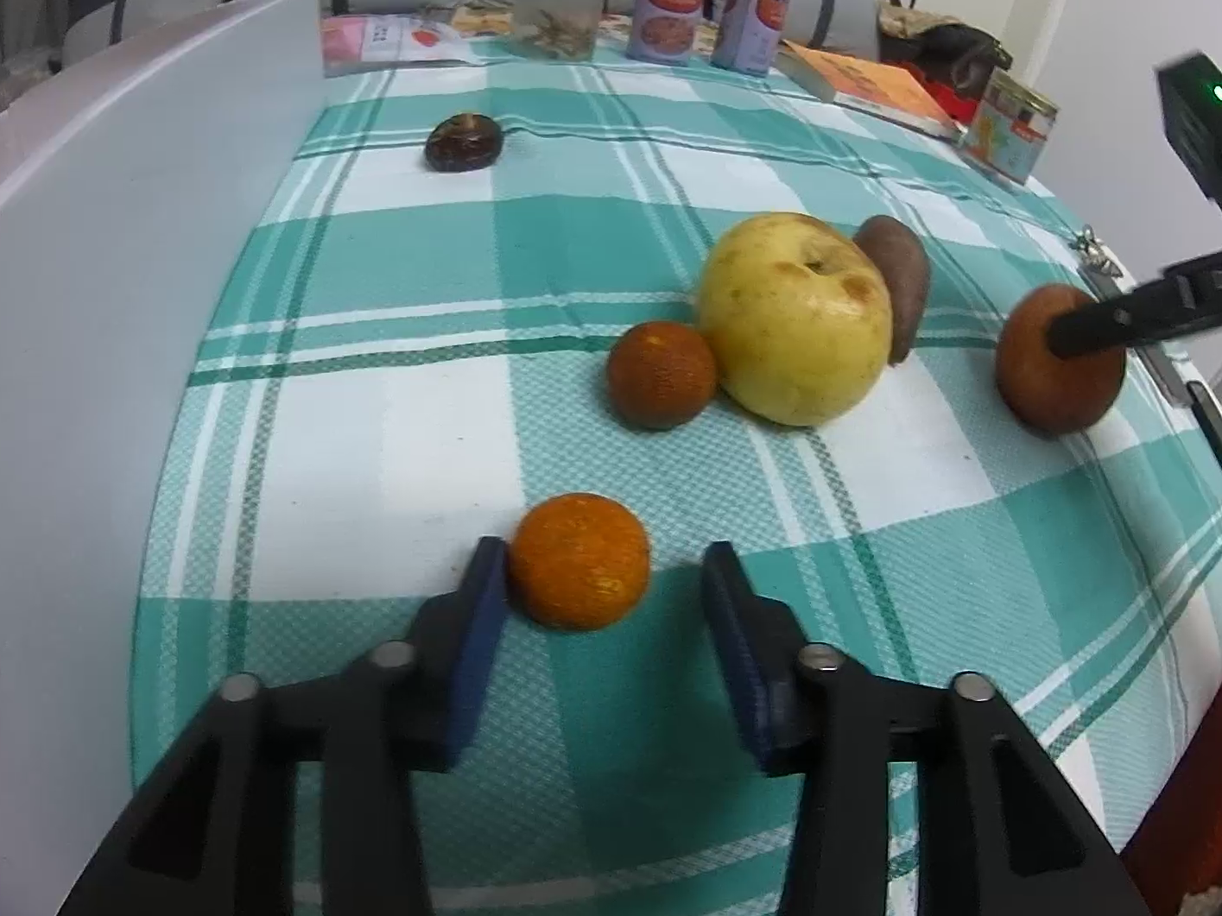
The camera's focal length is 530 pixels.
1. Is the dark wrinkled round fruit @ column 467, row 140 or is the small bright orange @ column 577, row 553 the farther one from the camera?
The dark wrinkled round fruit
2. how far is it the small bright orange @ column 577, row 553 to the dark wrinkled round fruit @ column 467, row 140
8.6 inches
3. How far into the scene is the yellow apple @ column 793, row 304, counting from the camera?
5.3 inches
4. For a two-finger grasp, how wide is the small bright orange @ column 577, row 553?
1.2 inches
